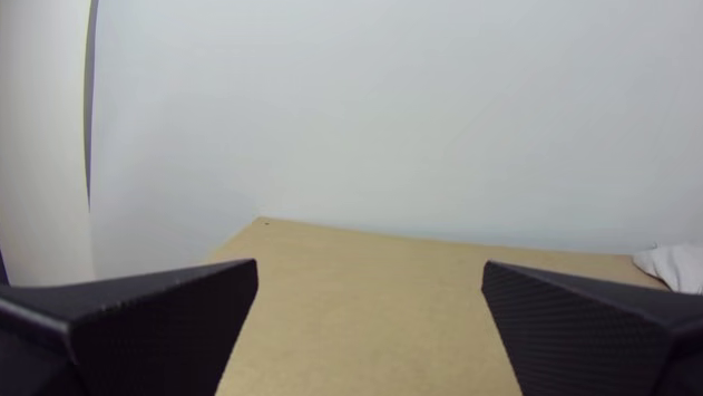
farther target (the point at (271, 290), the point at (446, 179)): The point at (446, 179).
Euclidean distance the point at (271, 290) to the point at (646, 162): 24.0 in.
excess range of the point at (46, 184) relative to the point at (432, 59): 7.4 in.
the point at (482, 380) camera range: 10.7 in.
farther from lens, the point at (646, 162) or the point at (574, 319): The point at (646, 162).
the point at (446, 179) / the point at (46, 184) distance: 35.1 in.
